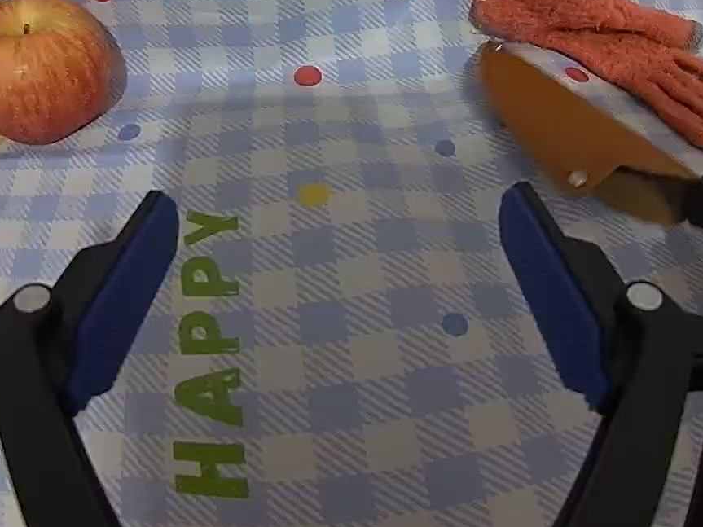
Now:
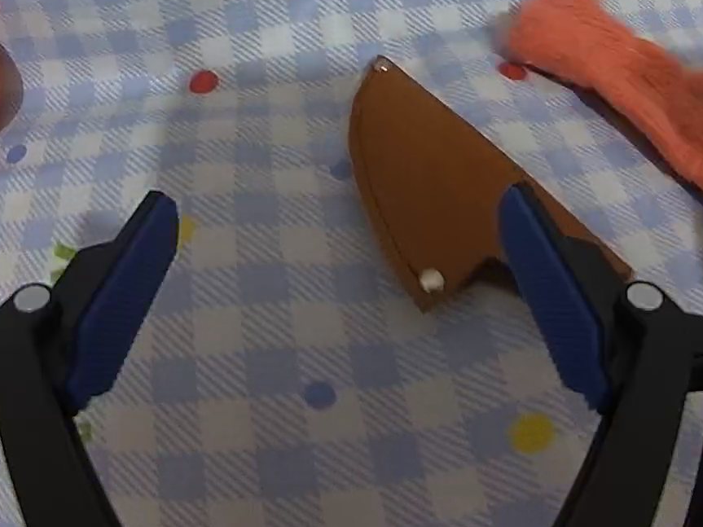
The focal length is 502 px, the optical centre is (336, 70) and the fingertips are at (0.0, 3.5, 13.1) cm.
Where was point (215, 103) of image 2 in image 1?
[323, 93]
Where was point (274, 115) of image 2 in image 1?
[378, 104]
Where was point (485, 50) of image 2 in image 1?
[551, 56]
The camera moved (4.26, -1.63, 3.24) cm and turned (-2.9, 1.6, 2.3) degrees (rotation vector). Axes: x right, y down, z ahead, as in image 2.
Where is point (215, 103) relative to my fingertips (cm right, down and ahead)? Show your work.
In image 1: (323, 93)
Lens distortion: small
Without the rotation = (323, 93) rotated by (2.9, -1.6, -2.3) degrees = (309, 68)
Disparity in x = 309 - 215 = 94 px
Pixels from centre = 309 - 336 = -27 px
Depth = (focal length * move right - pixels from centre * move ahead) / disparity = (502 * 4.26 - (-27) * 3.24) / 94 = (2138.52 - (-87.48)) / 94 = 2226 / 94 = 23.7 cm
Right of the camera = (x - centre x) * depth / focal length = (215 - 336) * 23.7 / 502 = -5.7 cm
Down from the camera = (y - centre y) * depth / focal length = (103 - 70) * 23.7 / 502 = 1.6 cm
From the fingertips = (right, down, depth) - fingertips = (-5.7, 1.6, 23.7) - (0.0, 3.5, 13.1) = (-5.7, -1.9, 10.6) cm
Would the fingertips close on that exact spot? no
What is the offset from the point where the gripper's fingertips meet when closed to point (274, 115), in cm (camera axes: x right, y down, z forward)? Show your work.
In image 1: (378, 104)
Lens distortion: small
Without the rotation = (378, 104) rotated by (2.9, -1.6, -2.3) degrees = (365, 77)
Disparity in x = 365 - 274 = 91 px
Pixels from centre = 365 - 336 = 29 px
Depth = (focal length * move right - pixels from centre * move ahead) / disparity = (502 * 4.26 - 29 * 3.24) / 91 = (2138.52 - 93.96) / 91 = 2044.56 / 91 = 22.5 cm
Right of the camera = (x - centre x) * depth / focal length = (274 - 336) * 22.5 / 502 = -2.8 cm
Down from the camera = (y - centre y) * depth / focal length = (115 - 70) * 22.5 / 502 = 2.0 cm
From the fingertips = (right, down, depth) - fingertips = (-2.8, 2.0, 22.5) - (0.0, 3.5, 13.1) = (-2.8, -1.5, 9.4) cm
Would the fingertips close on that exact spot? no
